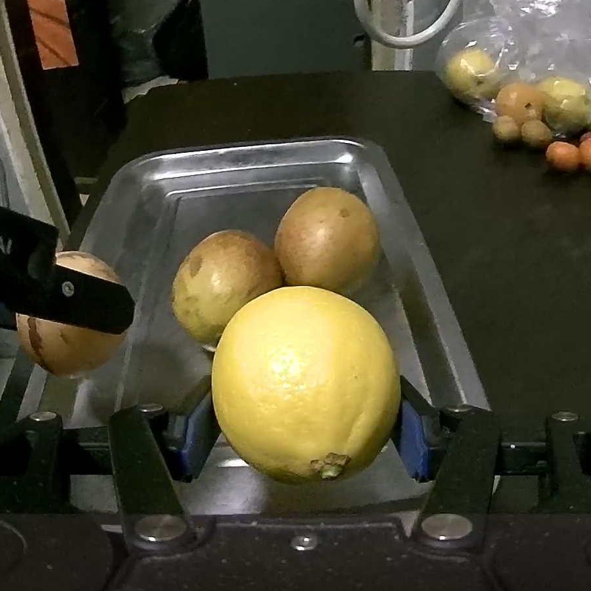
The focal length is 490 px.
<question>Could a parallel gripper set to 2.1 centimeters close around the lemon seen at 304,368? Format: JSON</question>
<answer>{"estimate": false}</answer>
<question>Not the pixel distance, the real one: how far is the pale round fruit seen at 232,265 from the lemon seen at 304,368, in centimeters? Format: JSON</question>
<answer>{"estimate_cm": 11.1}</answer>
<question>Checking: how far is the pale round fruit seen at 232,265 from my camera right now, in centimeters? Format: JSON</question>
<answer>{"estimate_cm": 21.4}</answer>
<question>What's nearer the camera in this picture, the lemon seen at 304,368 or the tan fruit seen at 326,241? Format: JSON</question>
<answer>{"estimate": "lemon"}</answer>
